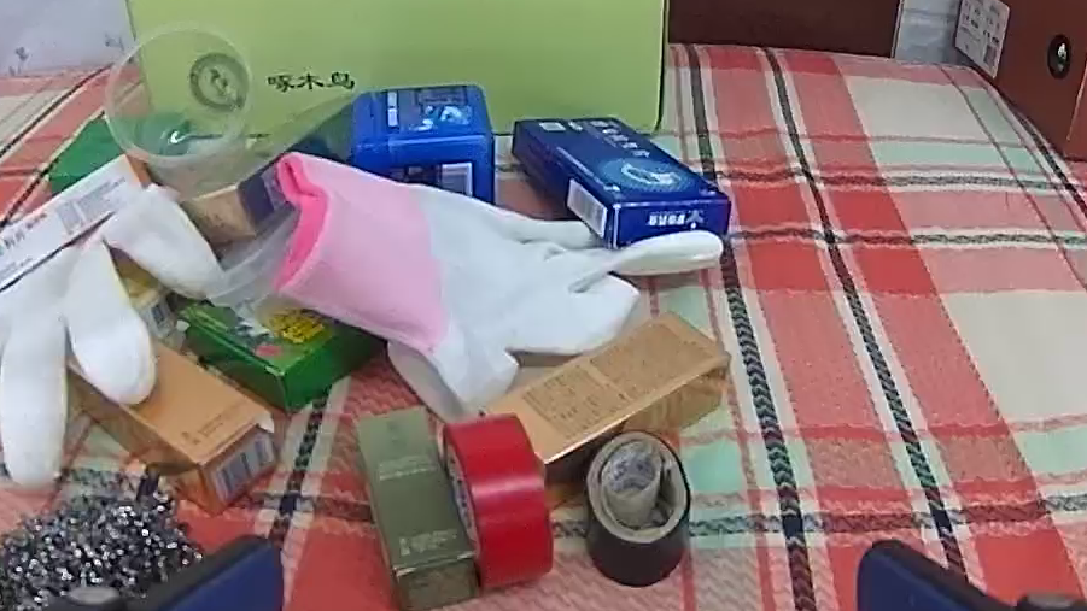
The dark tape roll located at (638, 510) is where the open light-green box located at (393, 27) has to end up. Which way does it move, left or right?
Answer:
right
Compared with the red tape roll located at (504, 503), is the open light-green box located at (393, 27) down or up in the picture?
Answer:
up
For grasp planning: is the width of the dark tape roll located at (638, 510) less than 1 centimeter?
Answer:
no
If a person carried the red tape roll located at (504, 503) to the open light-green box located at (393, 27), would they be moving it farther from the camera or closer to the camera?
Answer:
farther
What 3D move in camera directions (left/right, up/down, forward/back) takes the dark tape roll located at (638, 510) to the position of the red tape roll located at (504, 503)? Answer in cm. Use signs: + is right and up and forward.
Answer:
-3.6, 0.7, -2.7
